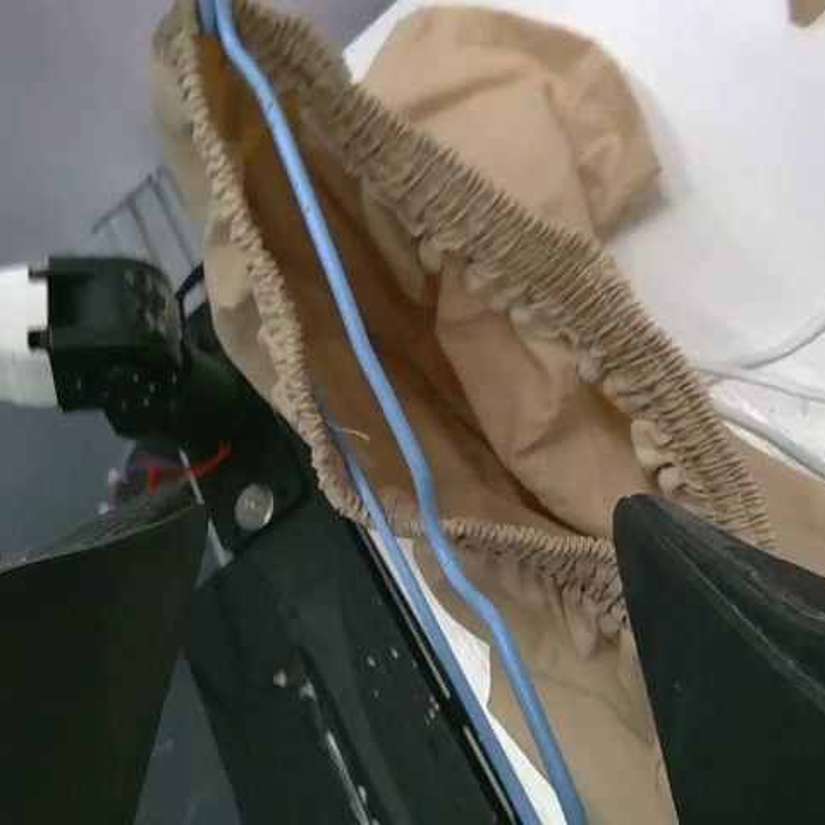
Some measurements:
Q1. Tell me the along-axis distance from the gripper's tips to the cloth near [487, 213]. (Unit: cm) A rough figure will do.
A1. 13 cm.

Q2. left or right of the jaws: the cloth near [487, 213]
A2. Right for the cloth near [487, 213].

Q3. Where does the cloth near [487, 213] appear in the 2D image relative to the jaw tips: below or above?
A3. In the 2D image, the cloth near [487, 213] is above the jaw tips.

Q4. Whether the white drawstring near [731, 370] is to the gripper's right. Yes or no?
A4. yes

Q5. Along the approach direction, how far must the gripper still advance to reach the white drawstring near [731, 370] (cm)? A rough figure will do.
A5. Still 17 cm.

